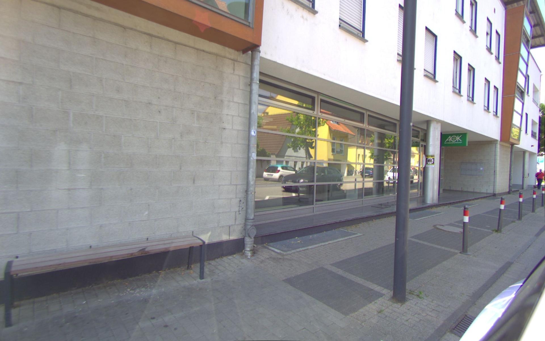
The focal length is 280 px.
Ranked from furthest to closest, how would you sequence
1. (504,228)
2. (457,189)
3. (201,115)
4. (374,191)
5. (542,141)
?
(542,141) > (457,189) > (374,191) > (504,228) > (201,115)

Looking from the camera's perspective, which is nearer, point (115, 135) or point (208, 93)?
point (115, 135)

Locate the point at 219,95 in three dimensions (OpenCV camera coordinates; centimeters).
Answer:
(-72, -100, 408)

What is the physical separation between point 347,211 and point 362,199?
133 centimetres

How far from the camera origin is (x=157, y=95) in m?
3.52

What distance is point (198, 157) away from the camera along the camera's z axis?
3892 mm

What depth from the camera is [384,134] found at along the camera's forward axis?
11.5m

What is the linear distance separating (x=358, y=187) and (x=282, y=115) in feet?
10.3

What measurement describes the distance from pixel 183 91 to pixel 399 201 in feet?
28.6

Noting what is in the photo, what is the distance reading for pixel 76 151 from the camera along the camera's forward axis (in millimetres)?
3008

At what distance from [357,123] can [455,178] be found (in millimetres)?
12442

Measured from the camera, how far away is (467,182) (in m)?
16.3

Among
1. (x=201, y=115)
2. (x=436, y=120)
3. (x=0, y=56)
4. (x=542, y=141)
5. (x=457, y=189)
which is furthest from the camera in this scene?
(x=542, y=141)

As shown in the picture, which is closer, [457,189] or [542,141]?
[457,189]

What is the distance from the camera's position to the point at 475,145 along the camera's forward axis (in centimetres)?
1606

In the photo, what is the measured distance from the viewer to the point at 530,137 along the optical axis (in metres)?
21.1

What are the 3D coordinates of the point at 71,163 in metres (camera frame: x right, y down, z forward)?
(-2.09, -0.03, 2.97)

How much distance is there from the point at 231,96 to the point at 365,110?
5.44m

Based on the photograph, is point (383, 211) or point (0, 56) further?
point (383, 211)

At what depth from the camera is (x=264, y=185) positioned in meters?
5.57

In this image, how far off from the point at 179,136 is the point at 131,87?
785 mm

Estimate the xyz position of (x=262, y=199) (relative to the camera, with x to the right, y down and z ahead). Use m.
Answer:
(-0.16, 0.75, 6.75)

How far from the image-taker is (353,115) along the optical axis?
8933mm
